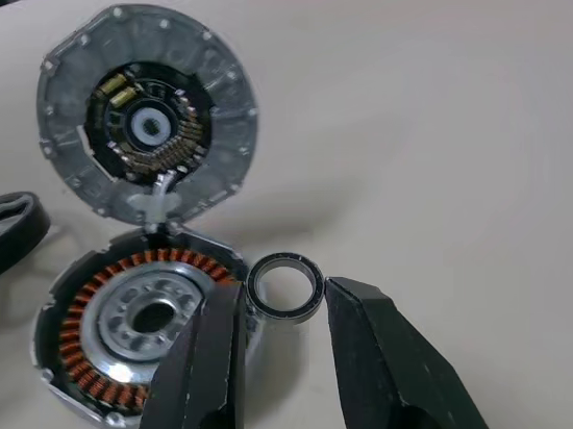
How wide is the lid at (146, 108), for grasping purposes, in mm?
The lid at (146, 108): about 89 mm.
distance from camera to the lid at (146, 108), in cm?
It's 17.0 cm away.
